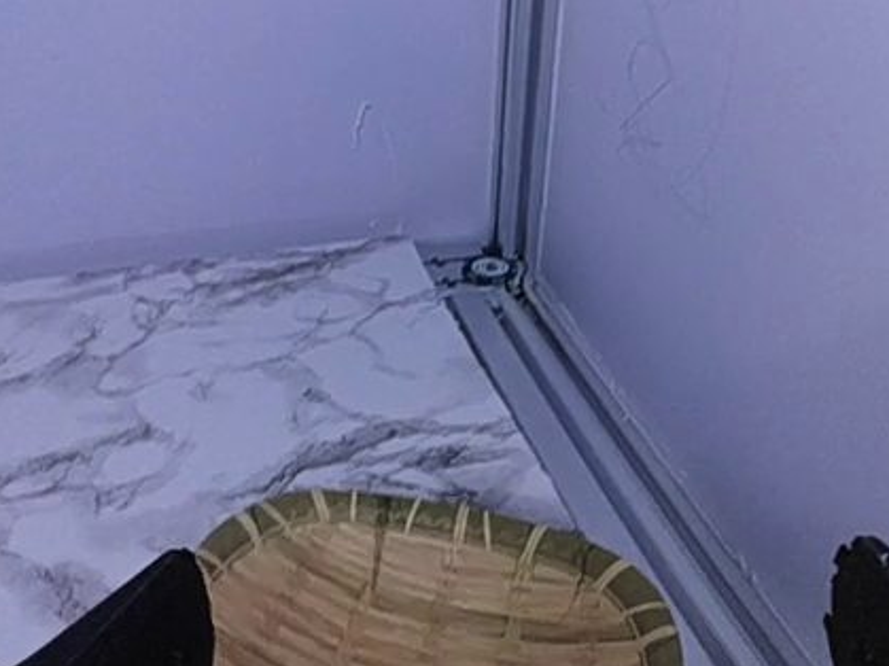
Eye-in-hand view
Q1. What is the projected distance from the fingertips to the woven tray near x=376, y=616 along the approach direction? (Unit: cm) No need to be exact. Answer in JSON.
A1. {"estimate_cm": 8}

